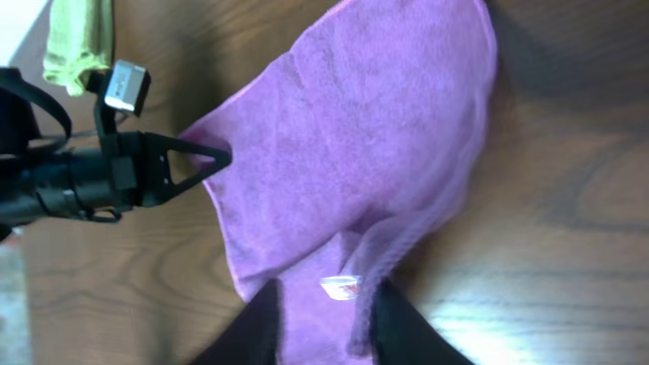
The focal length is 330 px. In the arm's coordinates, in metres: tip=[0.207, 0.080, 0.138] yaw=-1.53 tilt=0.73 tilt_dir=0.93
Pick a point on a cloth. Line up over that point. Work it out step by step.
Cloth: pixel (350, 131)
Spot straight below the gripper: (452, 233)
Gap right in the picture ≈ -0.076 m
Gap up in the picture ≈ 0.074 m
Picture right, in the arm's axes = (cos(yaw), sin(yaw)) = (cos(-1.53), sin(-1.53)) = (0.041, -0.999)
Picture up, in the arm's axes = (-sin(yaw), cos(yaw)) = (0.999, 0.041)
Move = gap right * picture right + gap up * picture up = -0.076 * (0.041, -0.999) + 0.074 * (0.999, 0.041) = (0.071, 0.079) m
Target = tip + move = (0.207, 0.080) + (0.071, 0.079) = (0.278, 0.159) m
Distance to move = sqrt(0.071^2 + 0.079^2) = 0.106 m
Already lined up (within 0.02 m)? 0.106 >= 0.02, so no
